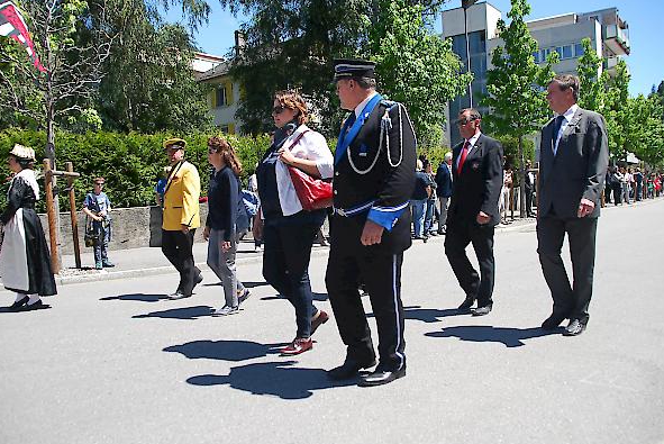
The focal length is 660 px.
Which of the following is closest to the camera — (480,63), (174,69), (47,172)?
(47,172)

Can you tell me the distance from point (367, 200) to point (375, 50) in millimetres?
19501

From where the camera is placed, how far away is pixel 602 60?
37.0m

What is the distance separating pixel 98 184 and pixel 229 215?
6.21 metres

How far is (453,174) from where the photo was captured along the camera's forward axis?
6874 millimetres

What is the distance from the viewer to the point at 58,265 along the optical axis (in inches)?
439

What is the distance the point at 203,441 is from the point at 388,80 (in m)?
20.2

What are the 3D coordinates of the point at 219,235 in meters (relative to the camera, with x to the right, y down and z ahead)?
(-1.21, 0.15, 7.06)

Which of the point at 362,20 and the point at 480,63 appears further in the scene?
the point at 480,63

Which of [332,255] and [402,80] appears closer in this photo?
[332,255]

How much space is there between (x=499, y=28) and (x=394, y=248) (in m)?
22.7

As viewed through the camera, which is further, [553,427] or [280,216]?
[280,216]

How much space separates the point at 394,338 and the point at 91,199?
358 inches

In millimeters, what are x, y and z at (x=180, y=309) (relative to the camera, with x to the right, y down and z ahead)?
(-1737, 1003, 7519)

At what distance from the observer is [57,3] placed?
14155mm

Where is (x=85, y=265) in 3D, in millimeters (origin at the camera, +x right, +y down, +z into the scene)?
(-4603, 820, 12265)

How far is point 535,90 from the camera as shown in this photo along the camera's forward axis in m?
24.3

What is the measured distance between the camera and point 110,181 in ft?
50.8

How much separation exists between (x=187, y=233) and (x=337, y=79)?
4048 mm

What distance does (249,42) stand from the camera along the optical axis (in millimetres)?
28457

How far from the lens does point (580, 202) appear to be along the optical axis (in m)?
5.41

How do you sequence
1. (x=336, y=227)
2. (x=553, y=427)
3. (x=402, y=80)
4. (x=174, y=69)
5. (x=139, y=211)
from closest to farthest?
(x=553, y=427)
(x=336, y=227)
(x=139, y=211)
(x=402, y=80)
(x=174, y=69)

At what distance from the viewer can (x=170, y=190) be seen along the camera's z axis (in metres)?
7.89
